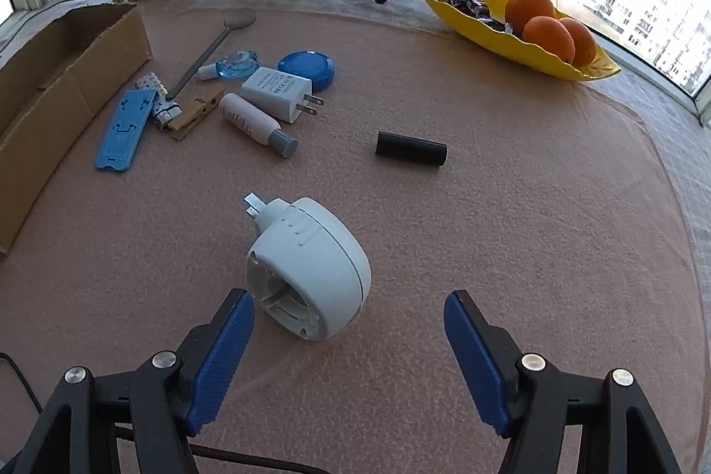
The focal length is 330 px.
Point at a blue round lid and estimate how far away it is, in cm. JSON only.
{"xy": [311, 65], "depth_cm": 27.0}
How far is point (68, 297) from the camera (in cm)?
15.9
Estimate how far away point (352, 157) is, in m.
0.238
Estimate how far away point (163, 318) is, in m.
0.166
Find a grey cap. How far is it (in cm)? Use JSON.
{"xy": [281, 142], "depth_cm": 22.2}
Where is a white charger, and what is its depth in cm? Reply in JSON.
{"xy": [308, 269], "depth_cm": 13.7}
